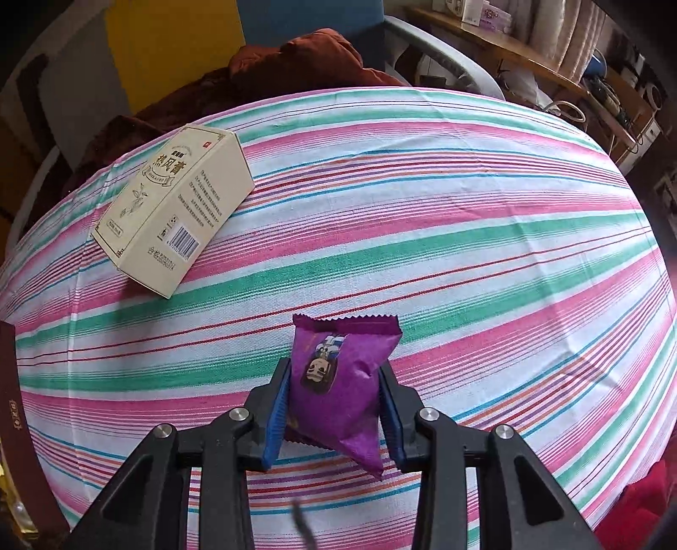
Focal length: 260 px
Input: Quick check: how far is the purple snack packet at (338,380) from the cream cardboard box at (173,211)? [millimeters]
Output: 115mm
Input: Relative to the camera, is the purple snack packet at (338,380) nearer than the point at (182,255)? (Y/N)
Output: Y
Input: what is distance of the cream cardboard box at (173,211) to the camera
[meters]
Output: 0.112m
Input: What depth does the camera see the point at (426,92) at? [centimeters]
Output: 20.4cm
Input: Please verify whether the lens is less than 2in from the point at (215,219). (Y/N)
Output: N
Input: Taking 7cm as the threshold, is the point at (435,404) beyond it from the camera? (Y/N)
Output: Y
